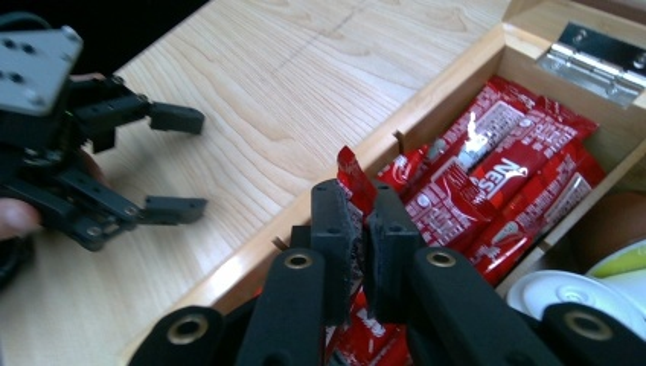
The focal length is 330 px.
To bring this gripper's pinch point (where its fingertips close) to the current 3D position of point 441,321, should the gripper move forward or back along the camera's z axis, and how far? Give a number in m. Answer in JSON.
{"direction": "back", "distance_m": 0.056}

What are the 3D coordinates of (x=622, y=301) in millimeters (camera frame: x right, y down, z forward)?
(77, 31, 85)

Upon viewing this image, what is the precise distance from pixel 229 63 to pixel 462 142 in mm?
237

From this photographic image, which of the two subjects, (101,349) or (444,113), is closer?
(444,113)

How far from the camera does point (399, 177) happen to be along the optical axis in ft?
0.464

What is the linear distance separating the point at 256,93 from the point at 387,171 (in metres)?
0.178

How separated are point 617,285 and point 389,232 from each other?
105 millimetres

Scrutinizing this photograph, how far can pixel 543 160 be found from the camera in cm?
13.8

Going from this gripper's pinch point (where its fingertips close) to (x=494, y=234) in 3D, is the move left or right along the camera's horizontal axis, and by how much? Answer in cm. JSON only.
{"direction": "right", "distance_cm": 5.7}

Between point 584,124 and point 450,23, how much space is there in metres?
0.159

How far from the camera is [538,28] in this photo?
0.149m

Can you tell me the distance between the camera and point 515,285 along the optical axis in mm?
113

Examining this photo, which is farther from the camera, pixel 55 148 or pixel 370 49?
pixel 370 49

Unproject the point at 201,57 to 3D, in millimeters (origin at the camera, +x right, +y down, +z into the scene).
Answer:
(-119, -124, 326)

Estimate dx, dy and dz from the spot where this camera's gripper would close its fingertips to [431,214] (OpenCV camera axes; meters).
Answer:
(0.036, 0.006, 0.022)

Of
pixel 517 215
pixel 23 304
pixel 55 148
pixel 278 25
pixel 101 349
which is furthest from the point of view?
pixel 278 25

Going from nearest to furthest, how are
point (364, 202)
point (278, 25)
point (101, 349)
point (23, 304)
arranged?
point (364, 202) → point (101, 349) → point (23, 304) → point (278, 25)

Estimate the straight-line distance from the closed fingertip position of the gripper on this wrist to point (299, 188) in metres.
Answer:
0.121

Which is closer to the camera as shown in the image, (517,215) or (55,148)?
(517,215)

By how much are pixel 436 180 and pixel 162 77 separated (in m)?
0.298

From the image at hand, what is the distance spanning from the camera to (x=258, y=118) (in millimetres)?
271

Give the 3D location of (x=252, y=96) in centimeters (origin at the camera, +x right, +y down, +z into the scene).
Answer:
(-6.0, -7.4, 28.4)

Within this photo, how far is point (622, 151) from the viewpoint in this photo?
0.140 metres

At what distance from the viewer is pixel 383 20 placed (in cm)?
28.4

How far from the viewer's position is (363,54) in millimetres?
273

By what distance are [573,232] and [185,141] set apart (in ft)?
0.891

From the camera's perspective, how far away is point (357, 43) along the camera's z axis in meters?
0.280
